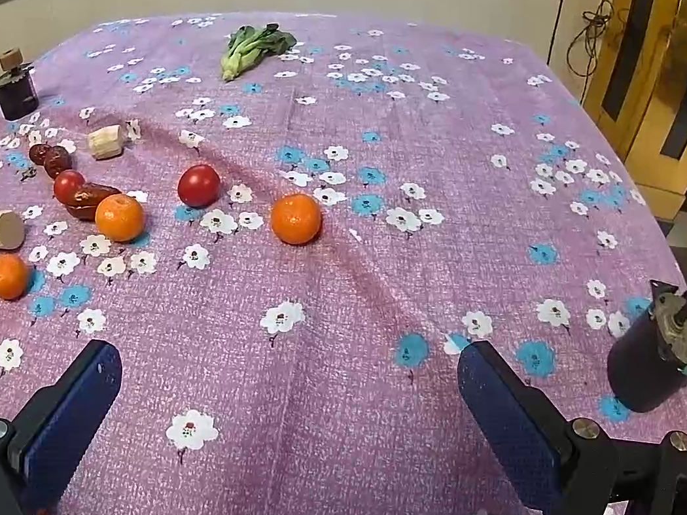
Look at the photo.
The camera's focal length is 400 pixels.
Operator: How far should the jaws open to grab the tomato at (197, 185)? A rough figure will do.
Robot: Roughly 3 cm.
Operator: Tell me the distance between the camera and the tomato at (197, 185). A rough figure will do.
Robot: Roughly 29 cm.
